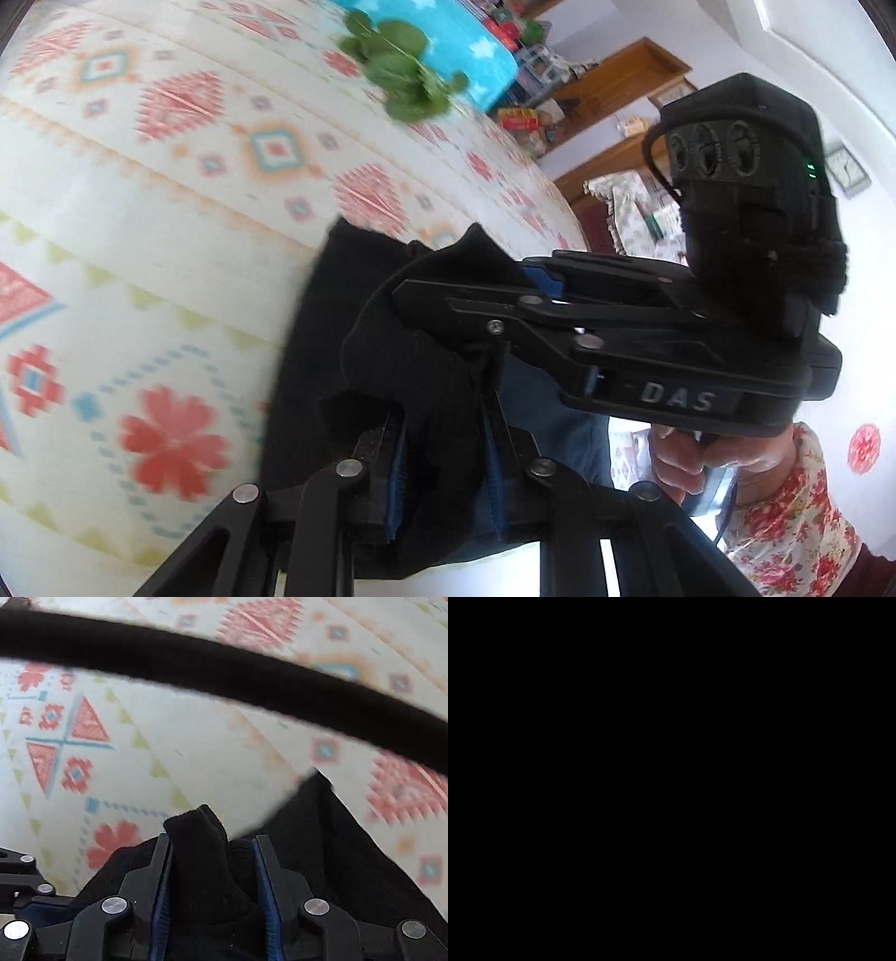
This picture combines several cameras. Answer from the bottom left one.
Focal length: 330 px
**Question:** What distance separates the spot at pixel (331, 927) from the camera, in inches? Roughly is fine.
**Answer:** 3 in

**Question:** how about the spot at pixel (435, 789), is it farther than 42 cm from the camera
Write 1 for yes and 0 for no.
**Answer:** 0

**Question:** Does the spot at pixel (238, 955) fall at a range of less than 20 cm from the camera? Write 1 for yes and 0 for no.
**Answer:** 1

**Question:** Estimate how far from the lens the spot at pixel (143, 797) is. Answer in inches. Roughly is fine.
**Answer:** 11 in

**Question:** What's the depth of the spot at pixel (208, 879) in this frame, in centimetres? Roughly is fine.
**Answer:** 11 cm

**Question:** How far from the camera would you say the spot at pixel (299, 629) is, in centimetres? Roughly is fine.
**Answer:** 30 cm

